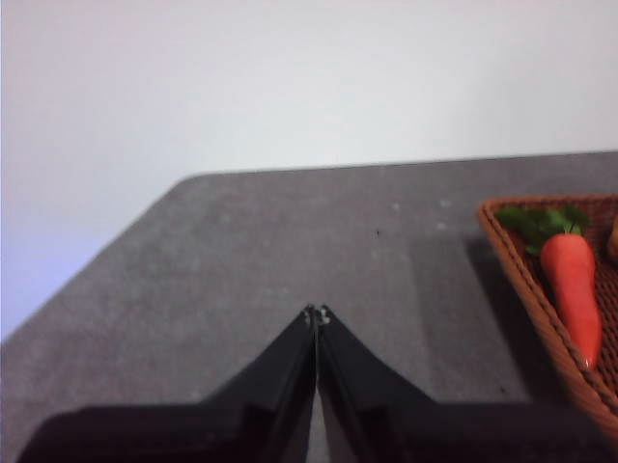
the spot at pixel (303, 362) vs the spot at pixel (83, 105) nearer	spot at pixel (303, 362)
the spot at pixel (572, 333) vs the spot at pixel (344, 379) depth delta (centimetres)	21.2
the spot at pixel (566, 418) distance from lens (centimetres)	5.5
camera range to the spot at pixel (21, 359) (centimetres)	36.3
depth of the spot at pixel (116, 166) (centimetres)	77.9
